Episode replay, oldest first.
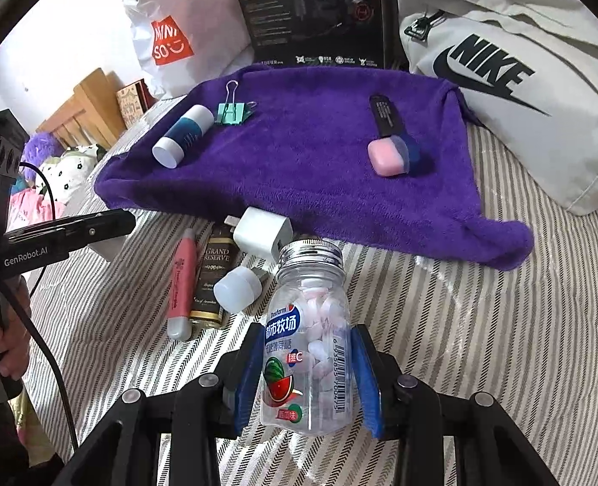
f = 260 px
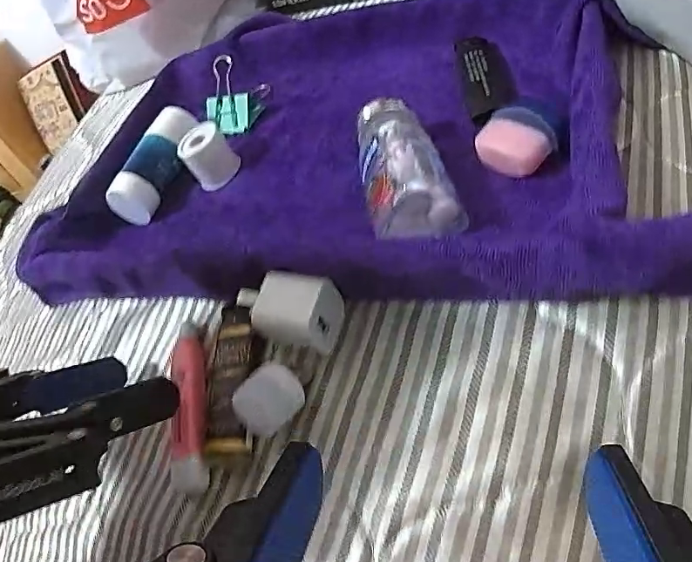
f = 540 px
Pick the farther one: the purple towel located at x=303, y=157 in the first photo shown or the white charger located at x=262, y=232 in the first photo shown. purple towel
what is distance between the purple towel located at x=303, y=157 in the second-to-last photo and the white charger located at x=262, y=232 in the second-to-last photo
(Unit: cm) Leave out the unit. 10
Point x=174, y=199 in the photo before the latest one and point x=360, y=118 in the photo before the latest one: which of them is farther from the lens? point x=360, y=118 in the photo before the latest one
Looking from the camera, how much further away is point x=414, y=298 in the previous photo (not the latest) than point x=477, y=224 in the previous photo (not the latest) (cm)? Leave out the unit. 3
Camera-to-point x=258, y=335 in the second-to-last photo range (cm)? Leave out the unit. 10
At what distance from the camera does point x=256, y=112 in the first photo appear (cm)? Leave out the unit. 28
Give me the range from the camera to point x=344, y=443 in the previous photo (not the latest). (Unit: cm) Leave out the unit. 11
